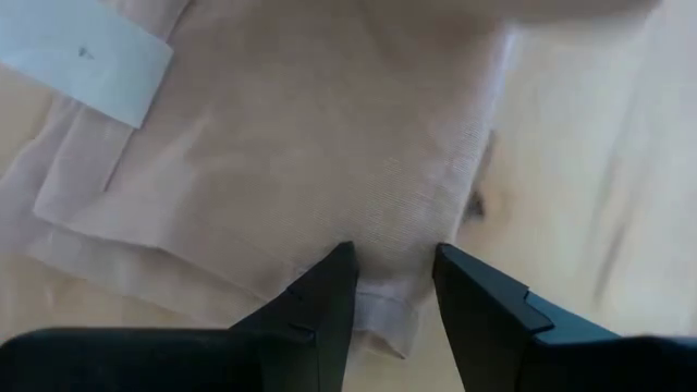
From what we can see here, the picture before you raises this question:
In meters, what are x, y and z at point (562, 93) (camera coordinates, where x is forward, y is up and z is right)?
(0.126, 0.038, 0.076)

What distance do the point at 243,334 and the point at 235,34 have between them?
11.2 cm

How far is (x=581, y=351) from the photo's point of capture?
0.142ft

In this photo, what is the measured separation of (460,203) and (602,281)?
5.7 centimetres

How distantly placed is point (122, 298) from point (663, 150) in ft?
0.627

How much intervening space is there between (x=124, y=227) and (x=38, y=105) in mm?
46

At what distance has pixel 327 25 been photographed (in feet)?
0.394

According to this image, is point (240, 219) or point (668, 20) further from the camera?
point (668, 20)

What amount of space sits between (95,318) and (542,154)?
15.3 cm

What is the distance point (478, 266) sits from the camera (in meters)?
0.086

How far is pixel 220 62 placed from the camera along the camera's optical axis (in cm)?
11.8

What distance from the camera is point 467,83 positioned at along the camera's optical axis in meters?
0.119

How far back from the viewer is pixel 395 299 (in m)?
0.108

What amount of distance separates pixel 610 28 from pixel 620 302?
0.100 m

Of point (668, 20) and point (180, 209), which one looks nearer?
point (180, 209)

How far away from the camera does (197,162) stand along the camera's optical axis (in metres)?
0.112

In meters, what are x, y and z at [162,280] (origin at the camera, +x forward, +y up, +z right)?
(0.108, -0.025, -0.058)

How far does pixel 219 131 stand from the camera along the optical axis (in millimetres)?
115

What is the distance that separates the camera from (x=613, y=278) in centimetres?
11.9

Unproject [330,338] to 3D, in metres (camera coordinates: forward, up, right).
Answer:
(0.069, -0.027, -0.004)
